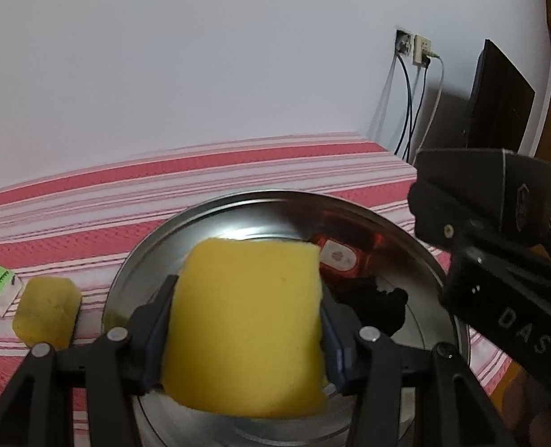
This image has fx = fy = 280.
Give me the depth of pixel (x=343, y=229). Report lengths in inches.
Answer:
I'd estimate 11.0in.
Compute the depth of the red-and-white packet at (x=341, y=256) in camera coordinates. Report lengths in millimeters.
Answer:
Looks like 262mm.
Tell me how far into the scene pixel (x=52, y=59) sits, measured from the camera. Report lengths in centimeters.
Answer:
About 25.7cm from the camera.
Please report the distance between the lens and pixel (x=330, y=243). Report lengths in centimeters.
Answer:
About 27.3cm from the camera.
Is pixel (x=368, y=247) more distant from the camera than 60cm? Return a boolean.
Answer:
False
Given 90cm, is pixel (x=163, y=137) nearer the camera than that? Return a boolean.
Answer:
True
